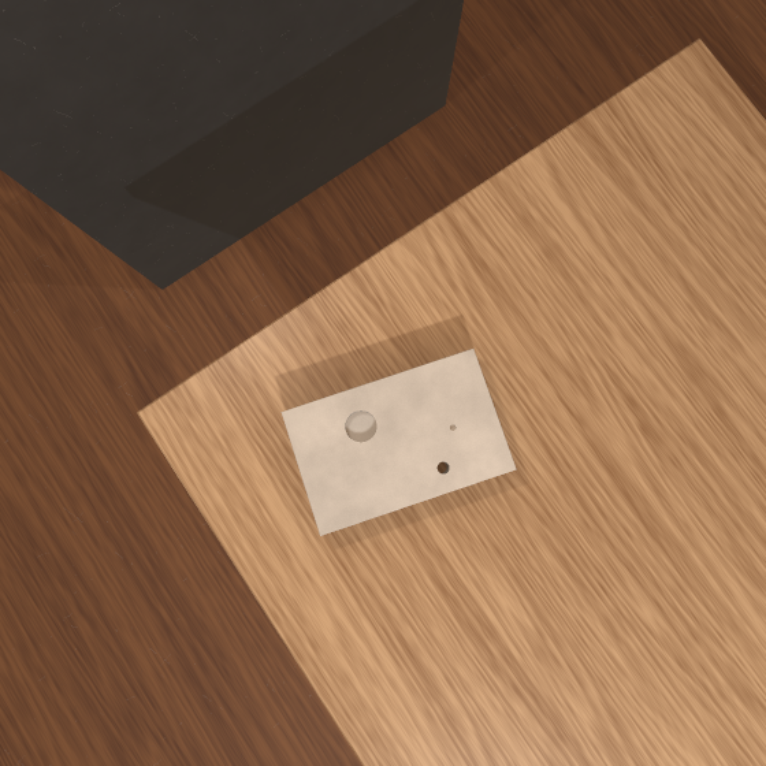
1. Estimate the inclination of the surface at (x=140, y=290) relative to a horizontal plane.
0 deg
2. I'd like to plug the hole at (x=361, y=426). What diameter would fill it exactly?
2.8 centimeters
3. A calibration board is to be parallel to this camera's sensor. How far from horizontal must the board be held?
7 deg
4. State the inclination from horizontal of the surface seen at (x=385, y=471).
0 deg
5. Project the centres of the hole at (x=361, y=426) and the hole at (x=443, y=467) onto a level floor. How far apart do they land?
8.1 centimeters
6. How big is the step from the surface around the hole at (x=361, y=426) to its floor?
0.7 centimeters
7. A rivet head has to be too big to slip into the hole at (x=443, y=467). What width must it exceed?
1.1 centimeters
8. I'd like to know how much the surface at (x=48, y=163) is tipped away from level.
90 deg
